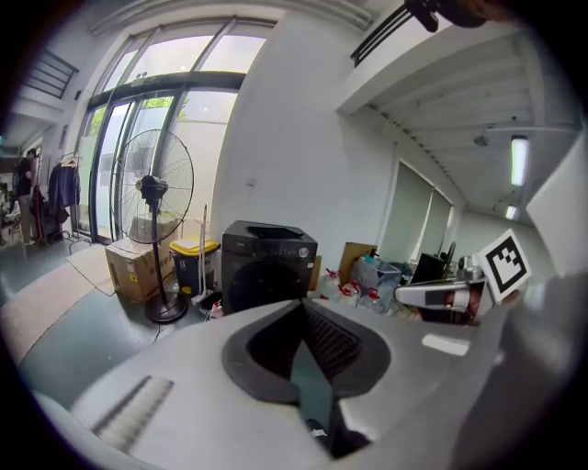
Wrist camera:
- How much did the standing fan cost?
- The photo doesn't show what the fan cost, so I can't tell.
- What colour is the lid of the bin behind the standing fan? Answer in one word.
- Yellow
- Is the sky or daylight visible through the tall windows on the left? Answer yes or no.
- Yes
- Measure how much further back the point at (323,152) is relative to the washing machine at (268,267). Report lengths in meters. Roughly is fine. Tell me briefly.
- About 0.6 m.
